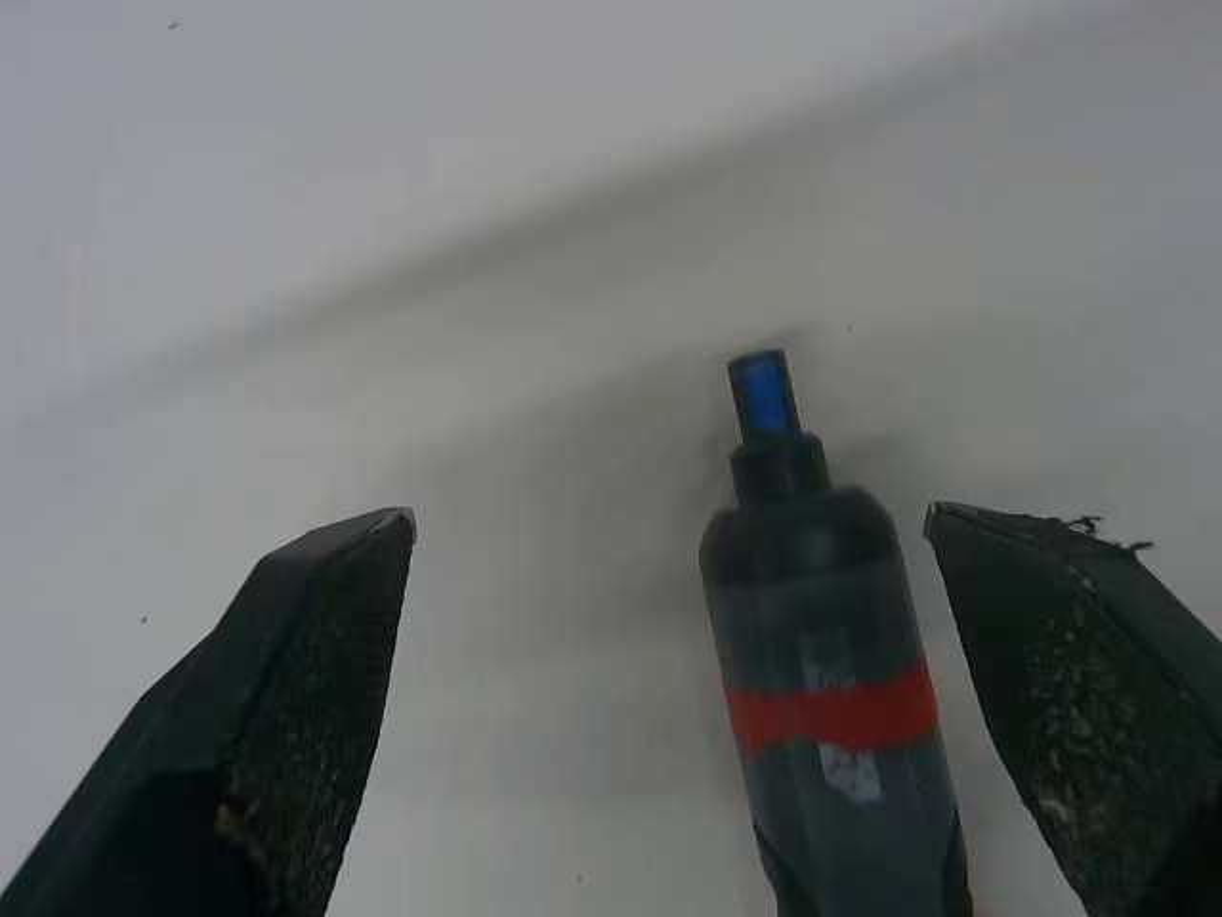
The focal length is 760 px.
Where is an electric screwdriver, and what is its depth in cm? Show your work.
Location: (821, 650)
Edge pixels: (719, 663), (915, 622)
Apparent span = √((915 − 719)² + (663 − 622)²) = 200 px
True span ≈ 3.5 cm
Distance from the camera = focal length × true span / apparent span = 760 × 3.5 / 200 = 13.3 cm
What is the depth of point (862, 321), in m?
0.15
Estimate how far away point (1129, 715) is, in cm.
6.4
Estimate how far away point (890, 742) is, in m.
0.12
